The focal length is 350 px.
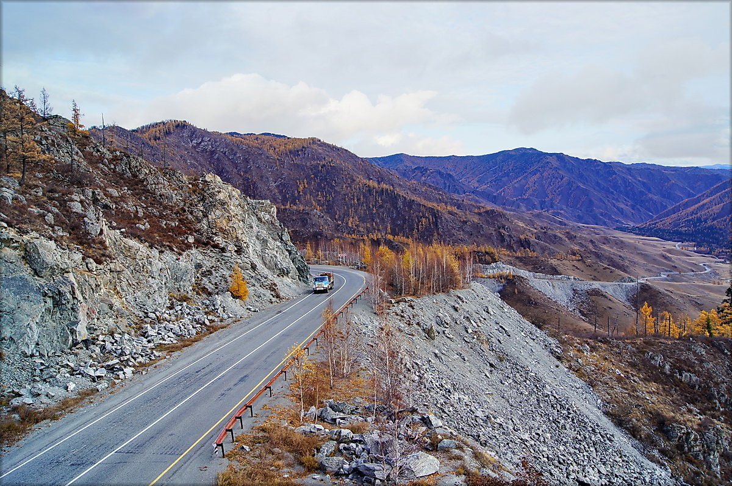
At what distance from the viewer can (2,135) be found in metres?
32.3

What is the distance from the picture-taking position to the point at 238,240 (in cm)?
4644

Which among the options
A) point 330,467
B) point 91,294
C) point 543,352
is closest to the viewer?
point 330,467

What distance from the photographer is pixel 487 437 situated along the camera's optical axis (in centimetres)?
2325

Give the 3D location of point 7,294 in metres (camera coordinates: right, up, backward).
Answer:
(-20.81, -3.01, -20.55)

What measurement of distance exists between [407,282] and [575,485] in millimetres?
35662

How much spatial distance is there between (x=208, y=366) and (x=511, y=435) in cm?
2198

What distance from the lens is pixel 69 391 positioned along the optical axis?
19156 millimetres

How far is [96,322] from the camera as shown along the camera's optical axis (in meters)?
24.4

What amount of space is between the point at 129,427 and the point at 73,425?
8.33 feet

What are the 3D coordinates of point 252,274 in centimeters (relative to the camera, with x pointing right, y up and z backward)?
(-1389, -387, -4322)

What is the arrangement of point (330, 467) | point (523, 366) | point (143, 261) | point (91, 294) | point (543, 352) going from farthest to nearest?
point (543, 352) > point (523, 366) > point (143, 261) > point (91, 294) > point (330, 467)

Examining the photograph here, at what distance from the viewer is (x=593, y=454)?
96.1 ft

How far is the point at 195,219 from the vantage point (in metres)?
44.6

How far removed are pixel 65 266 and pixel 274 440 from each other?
19.8 meters

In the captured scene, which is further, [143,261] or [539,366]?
[539,366]

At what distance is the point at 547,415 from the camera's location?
1293 inches

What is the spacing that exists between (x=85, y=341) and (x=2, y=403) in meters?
6.09

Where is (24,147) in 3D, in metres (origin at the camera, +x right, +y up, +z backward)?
(-29.88, 8.37, -30.92)

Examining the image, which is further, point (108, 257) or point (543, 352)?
point (543, 352)

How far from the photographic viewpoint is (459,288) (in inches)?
2291

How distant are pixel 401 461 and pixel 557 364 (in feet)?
139
